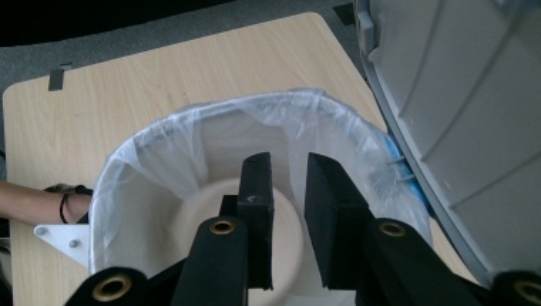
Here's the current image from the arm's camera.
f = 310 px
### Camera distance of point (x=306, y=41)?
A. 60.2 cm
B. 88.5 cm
A

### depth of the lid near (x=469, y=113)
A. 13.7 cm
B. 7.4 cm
A

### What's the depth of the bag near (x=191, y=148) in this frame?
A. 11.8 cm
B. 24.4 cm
B

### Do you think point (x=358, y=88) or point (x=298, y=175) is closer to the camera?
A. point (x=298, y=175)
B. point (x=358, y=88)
A

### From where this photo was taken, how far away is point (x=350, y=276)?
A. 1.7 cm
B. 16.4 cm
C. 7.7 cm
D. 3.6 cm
C

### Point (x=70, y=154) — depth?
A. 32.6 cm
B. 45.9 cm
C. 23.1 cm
B

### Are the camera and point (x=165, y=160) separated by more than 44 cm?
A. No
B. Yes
A

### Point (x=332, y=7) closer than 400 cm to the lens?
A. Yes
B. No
A

